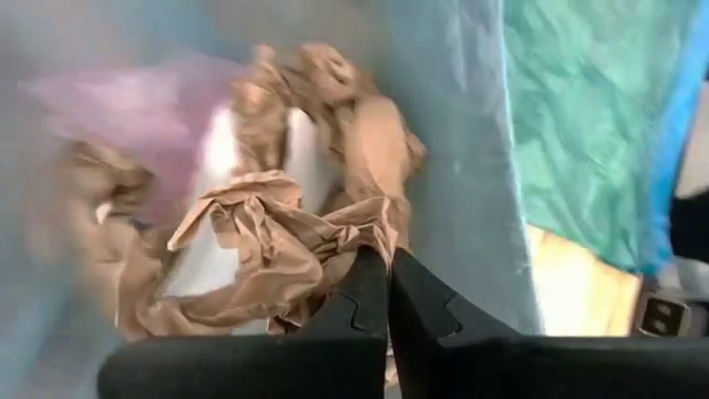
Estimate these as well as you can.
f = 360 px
Q: what depth is point (360, 261) at
(in meters) Roughly is fine.
A: Around 0.09 m.
Q: From the camera, how far is point (309, 272)? (in meters) Roughly is fine.
A: It's roughly 0.10 m from the lens.
Q: How far is point (574, 200) away from the trash @ (281, 239)? (in meters) Roughly is fine.
A: It comes to 0.35 m.
Q: How far apart, point to point, are point (658, 113) and point (574, 236)? (in meters) Roughly is fine.
A: My estimate is 0.17 m.
Q: I'd like the distance from the camera to the trash @ (281, 239). (in meters) Roughly is fine.
A: Somewhere near 0.11 m.
